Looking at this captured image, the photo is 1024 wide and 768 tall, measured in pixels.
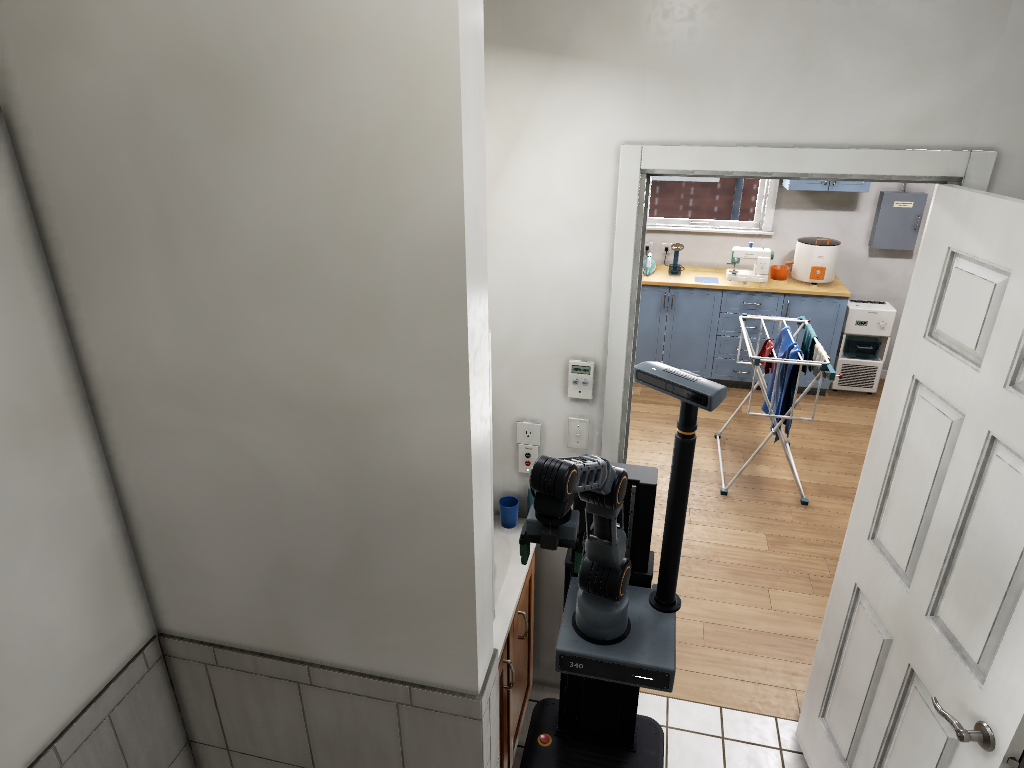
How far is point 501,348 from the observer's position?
2.131m

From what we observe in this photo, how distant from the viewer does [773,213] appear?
5.222 meters

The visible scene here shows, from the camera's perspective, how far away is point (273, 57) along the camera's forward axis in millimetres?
783

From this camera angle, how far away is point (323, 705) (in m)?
1.249

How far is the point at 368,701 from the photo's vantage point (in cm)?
121.4

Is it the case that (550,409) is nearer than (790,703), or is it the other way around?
(550,409)

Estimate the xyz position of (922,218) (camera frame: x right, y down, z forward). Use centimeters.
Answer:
(315.1, -127.0, 501.3)

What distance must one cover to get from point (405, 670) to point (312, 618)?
0.626 feet

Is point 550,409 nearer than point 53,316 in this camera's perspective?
No

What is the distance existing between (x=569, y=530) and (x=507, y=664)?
994 millimetres

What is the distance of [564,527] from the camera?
122.1cm

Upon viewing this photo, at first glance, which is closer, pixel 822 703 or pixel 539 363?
pixel 539 363

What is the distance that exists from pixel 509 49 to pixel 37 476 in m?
1.484

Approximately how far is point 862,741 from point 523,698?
1120 millimetres

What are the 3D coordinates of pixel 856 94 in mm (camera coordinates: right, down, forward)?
(859, -722, 1629)

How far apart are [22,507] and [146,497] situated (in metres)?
0.187

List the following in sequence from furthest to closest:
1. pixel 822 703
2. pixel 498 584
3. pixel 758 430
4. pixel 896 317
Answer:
pixel 896 317, pixel 758 430, pixel 822 703, pixel 498 584

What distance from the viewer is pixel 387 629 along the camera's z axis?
1.137 meters

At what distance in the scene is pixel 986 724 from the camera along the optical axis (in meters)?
1.463

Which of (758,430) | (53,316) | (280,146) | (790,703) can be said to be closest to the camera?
(280,146)

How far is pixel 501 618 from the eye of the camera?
1.934 metres

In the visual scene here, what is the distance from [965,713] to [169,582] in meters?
1.783

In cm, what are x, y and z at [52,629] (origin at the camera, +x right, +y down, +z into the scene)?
(-74.0, 39.6, 105.2)
